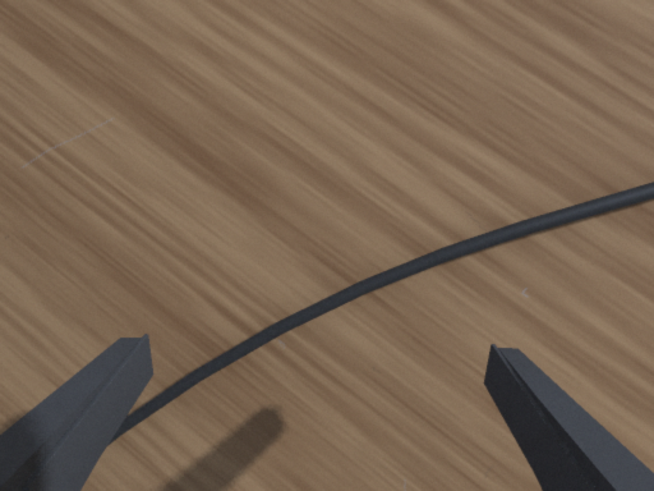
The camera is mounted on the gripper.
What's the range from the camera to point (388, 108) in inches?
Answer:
Approximately 5.2in
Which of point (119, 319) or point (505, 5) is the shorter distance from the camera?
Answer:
Point (505, 5)
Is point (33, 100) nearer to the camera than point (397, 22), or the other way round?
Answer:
Point (397, 22)
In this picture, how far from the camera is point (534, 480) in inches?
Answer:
Approximately 5.1in
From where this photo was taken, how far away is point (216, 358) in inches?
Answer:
Approximately 5.6in
